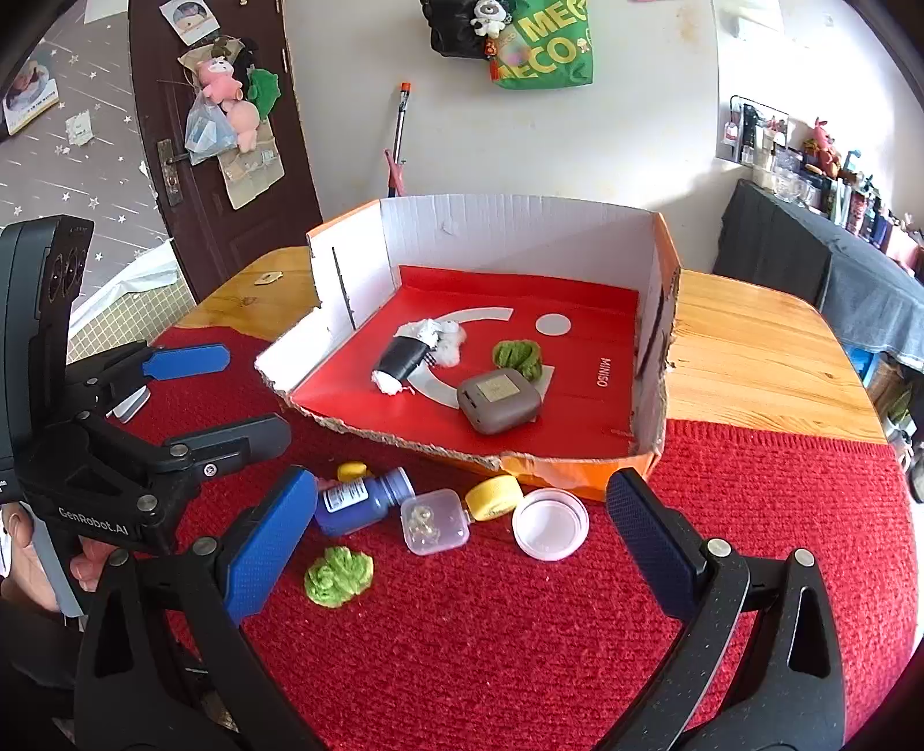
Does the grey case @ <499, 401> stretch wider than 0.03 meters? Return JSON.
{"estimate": true}
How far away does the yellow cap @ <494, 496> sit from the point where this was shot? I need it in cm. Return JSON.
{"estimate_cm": 17.0}
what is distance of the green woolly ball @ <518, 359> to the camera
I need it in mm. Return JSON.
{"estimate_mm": 261}
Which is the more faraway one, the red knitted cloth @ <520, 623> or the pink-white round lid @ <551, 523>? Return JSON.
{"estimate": "pink-white round lid"}
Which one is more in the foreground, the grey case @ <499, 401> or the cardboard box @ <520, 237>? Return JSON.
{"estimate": "grey case"}
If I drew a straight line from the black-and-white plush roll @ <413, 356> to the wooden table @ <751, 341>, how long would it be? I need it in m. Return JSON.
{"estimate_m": 0.337}
